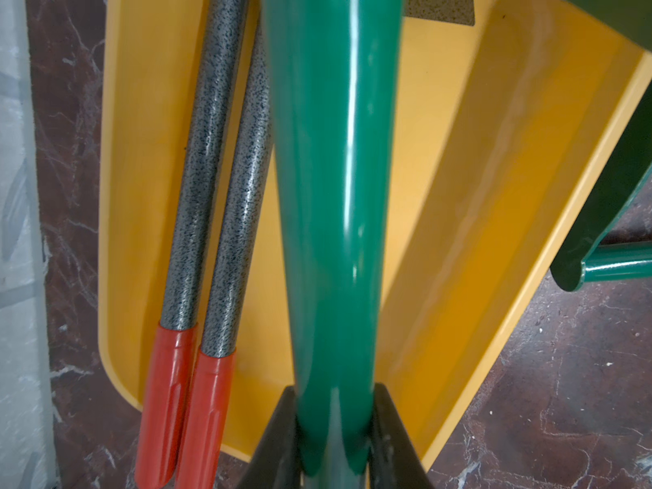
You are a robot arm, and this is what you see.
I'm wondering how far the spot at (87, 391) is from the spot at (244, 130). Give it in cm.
37.0 cm.
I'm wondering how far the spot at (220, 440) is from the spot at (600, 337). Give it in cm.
29.4 cm.
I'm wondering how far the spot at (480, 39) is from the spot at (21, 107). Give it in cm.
40.2 cm.
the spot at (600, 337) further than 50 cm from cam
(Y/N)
N.
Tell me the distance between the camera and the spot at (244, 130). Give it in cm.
16.1 cm.
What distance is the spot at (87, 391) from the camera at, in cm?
33.6 cm.
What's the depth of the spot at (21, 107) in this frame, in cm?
27.3 cm.
